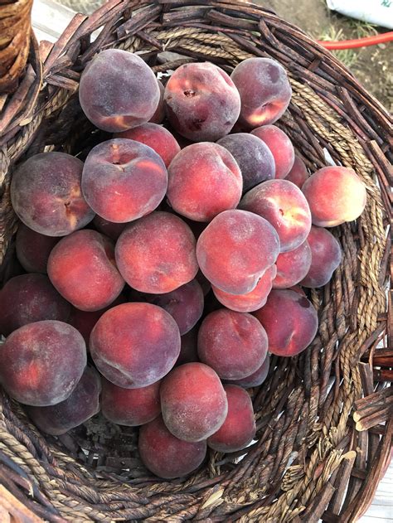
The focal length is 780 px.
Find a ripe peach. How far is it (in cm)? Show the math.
Pixel: (134, 344)
Opposite edges: (92, 357), (178, 330)
Size in pixels = √((178 - 92)² + (357 - 330)²) = 90 px
Physical size ≈ 7.0 cm
Distance from the camera = focal length × physical size / size in pixels = 780 × 7.0 / 90 = 60.7 cm
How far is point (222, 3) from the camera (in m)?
0.70
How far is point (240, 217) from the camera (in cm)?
58.8
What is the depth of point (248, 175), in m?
0.65
